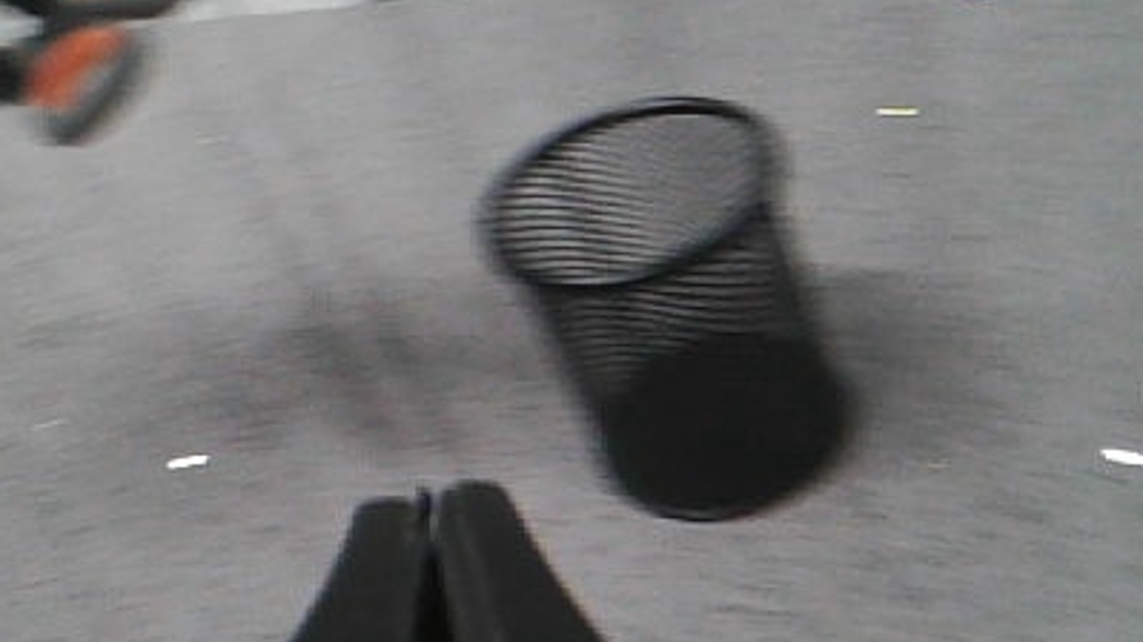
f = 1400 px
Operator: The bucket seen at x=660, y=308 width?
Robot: That'd be about 70 mm.
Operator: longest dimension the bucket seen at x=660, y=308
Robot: Roughly 124 mm.
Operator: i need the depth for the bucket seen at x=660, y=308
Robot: Estimated at 366 mm.
